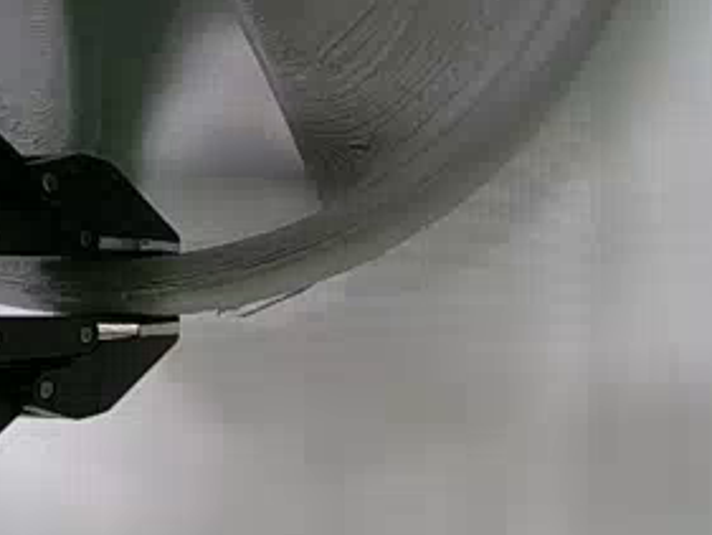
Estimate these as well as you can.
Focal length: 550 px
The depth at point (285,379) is 18.0 cm.
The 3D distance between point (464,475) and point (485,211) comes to 8.5 cm.
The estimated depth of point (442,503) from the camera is 16.9 cm.
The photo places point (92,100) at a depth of 17.6 cm.
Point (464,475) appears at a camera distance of 16.9 cm.
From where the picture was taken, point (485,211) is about 17.8 cm away.
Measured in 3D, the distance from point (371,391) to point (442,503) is 4.2 cm.
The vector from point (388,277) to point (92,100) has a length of 10.7 cm.
